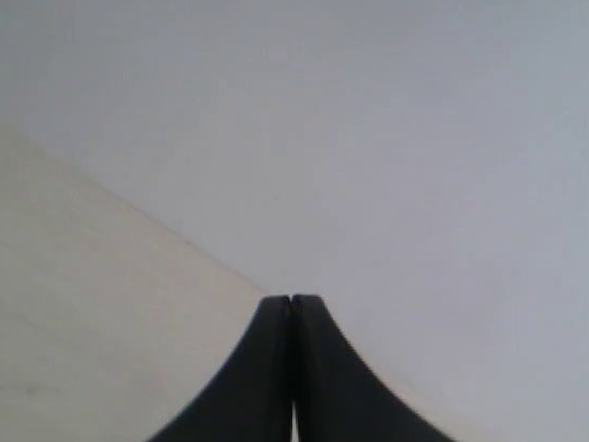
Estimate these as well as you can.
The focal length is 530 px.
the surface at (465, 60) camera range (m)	0.58
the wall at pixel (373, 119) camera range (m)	0.60
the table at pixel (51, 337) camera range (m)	0.42
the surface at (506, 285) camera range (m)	0.72
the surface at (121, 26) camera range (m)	0.55
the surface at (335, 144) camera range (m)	0.62
